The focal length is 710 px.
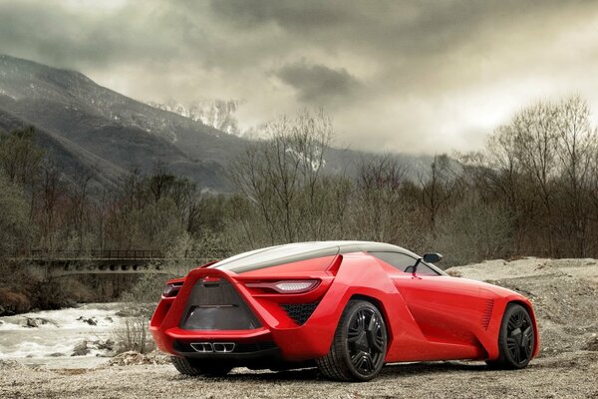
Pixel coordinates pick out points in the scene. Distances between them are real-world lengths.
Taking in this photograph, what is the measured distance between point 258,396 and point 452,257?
154ft

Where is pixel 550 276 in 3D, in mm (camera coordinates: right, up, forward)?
(8464, -2598, 23719)

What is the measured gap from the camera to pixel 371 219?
35.6 metres

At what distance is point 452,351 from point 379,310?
4.74 feet

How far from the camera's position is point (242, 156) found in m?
34.5

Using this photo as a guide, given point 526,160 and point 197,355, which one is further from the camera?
point 526,160

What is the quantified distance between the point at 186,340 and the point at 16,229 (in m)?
51.2

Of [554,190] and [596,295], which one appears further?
[554,190]

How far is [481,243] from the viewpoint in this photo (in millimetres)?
52125

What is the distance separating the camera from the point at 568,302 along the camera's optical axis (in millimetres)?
18969

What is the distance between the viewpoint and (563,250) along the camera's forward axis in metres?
53.0

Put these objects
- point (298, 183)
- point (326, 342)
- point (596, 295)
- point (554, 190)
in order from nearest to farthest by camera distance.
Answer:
point (326, 342) → point (596, 295) → point (298, 183) → point (554, 190)

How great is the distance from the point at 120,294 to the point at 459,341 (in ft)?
224

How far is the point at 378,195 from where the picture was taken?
37.1m

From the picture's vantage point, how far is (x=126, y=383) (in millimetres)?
6738

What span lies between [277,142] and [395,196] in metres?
8.79

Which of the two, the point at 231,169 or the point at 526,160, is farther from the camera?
the point at 526,160

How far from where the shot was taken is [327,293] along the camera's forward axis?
6480 mm

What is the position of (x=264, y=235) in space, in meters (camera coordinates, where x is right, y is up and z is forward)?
(-1.67, -1.77, 34.31)

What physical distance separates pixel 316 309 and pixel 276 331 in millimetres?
412

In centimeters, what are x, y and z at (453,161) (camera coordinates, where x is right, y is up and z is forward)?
(1661, 411, 7556)

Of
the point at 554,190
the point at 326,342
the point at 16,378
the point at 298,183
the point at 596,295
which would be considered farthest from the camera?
the point at 554,190

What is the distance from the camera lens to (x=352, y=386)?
6.29 meters
